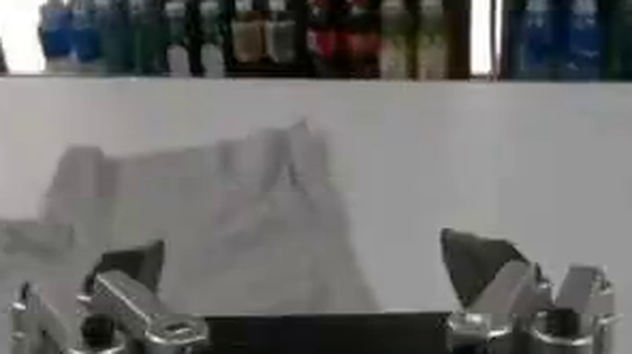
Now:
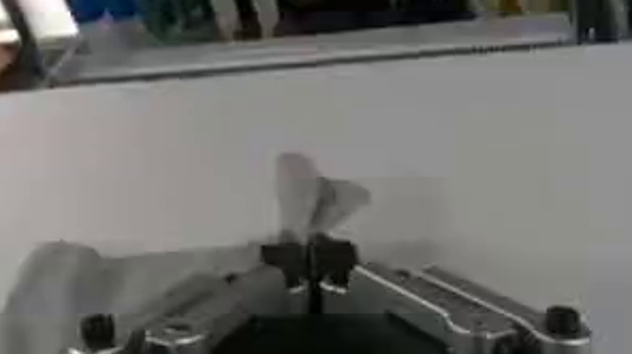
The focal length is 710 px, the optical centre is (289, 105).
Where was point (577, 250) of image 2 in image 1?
[383, 165]
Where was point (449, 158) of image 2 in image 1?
[328, 126]
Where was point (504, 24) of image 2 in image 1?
hidden
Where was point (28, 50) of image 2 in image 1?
out of view
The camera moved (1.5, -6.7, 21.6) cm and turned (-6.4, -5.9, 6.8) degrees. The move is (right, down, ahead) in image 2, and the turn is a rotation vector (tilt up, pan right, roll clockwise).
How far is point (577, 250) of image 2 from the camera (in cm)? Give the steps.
In image 1: (383, 165)
Lens distortion: small
Corrected for the turn = (383, 165) rotated by (6.4, 5.9, -6.8) degrees = (460, 70)
Disparity in y = 70 − 250 = -180 px
Pixels from centre = 70 − 105 = -35 px
Depth = (focal length × move down − pixels from centre × move ahead) ÷ disparity = (710 × (-6.7) − (-35) × 21.6) ÷ (-180) = (-4757 − (-756)) ÷ (-180) = -4001 ÷ (-180) = 22.2 cm
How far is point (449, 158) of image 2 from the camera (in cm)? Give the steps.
In image 1: (328, 126)
Lens distortion: small
Corrected for the turn = (328, 126) rotated by (6.4, 5.9, -6.8) degrees = (400, 37)
Disparity in y = 37 − 158 = -121 px
Pixels from centre = 37 − 105 = -68 px
Depth = (focal length × move down − pixels from centre × move ahead) ÷ disparity = (710 × (-6.7) − (-68) × 21.6) ÷ (-121) = (-4757 − (-1468.8)) ÷ (-121) = -3288.2 ÷ (-121) = 27.2 cm
